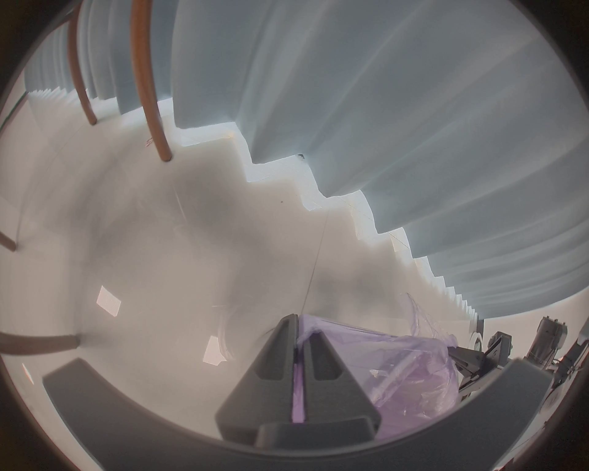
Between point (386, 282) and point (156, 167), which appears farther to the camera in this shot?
point (386, 282)

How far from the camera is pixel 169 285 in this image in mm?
214

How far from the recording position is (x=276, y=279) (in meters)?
0.30

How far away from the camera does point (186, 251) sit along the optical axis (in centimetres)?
24.2

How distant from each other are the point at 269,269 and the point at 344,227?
23.2 centimetres

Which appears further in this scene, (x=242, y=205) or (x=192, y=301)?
(x=242, y=205)

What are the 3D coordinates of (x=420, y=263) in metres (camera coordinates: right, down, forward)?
(0.526, 0.117, 0.553)

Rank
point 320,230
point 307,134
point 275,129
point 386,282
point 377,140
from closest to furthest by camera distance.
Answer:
point 377,140, point 275,129, point 307,134, point 320,230, point 386,282

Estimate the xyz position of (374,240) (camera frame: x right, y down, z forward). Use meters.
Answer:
(0.244, 0.016, 0.454)

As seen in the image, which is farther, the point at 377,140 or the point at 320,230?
the point at 320,230

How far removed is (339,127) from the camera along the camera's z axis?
267 millimetres

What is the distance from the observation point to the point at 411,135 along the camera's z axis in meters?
0.19

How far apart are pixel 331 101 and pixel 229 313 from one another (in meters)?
0.42

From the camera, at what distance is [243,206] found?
0.31m

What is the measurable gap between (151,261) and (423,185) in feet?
1.85

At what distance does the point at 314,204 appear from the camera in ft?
1.29

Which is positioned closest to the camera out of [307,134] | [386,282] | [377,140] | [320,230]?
[377,140]

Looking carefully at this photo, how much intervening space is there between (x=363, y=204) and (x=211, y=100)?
497mm

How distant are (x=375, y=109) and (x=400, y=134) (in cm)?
6.0

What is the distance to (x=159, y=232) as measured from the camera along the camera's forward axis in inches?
9.01

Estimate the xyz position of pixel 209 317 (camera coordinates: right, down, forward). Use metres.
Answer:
(-0.141, 0.137, 0.227)

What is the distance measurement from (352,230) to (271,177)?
0.837 ft

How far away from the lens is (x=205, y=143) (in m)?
0.32
